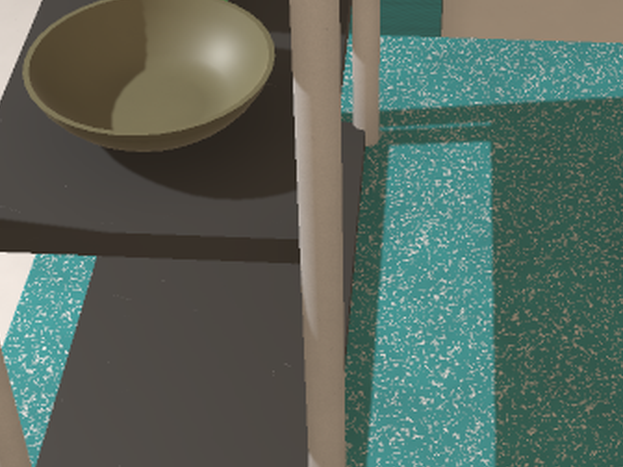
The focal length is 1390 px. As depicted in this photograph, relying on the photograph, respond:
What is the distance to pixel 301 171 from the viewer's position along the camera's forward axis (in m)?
0.614

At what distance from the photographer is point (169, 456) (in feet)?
2.739

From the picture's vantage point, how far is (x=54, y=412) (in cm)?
86.4

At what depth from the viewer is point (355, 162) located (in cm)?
104.3

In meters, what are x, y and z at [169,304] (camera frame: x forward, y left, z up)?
(0.933, 0.096, -0.048)

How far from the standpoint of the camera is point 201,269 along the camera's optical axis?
37.74 inches

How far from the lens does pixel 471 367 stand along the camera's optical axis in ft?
2.968

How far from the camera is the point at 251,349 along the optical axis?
900 millimetres

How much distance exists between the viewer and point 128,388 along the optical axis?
87.7 cm

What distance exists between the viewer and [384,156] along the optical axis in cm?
107.2
